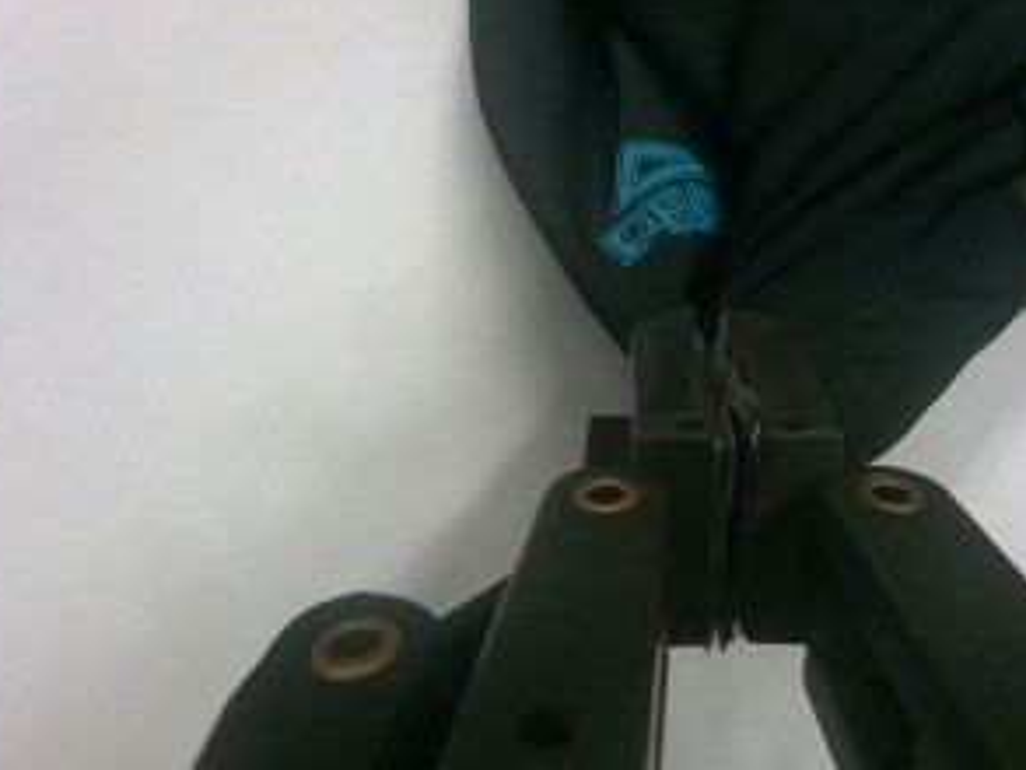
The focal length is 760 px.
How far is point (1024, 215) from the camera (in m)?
0.166
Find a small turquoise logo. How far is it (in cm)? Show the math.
Position in the image: (667, 201)
Endpoints: (616, 197), (719, 218)
Apparent span = √((719 − 616)² + (218 − 197)²) = 105 px
True span ≈ 1.9 cm
Distance = focal length × true span ÷ apparent span = 760 × 1.9 ÷ 105 = 13.8 cm
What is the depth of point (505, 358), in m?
0.153
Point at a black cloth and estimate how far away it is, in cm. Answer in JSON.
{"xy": [779, 99], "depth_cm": 15.6}
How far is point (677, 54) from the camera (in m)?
0.154
